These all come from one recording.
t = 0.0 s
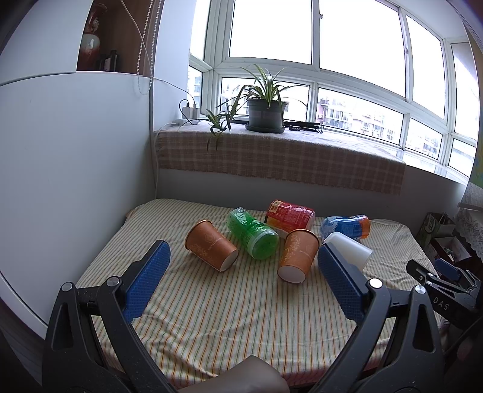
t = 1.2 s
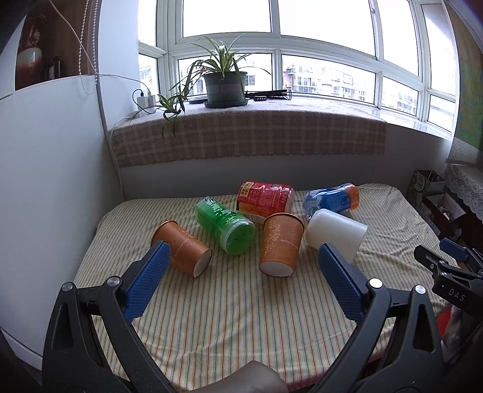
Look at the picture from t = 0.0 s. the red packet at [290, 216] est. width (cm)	9.9
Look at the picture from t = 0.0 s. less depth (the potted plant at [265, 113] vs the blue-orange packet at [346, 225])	blue-orange packet
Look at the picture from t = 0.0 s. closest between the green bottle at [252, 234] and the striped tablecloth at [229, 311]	striped tablecloth
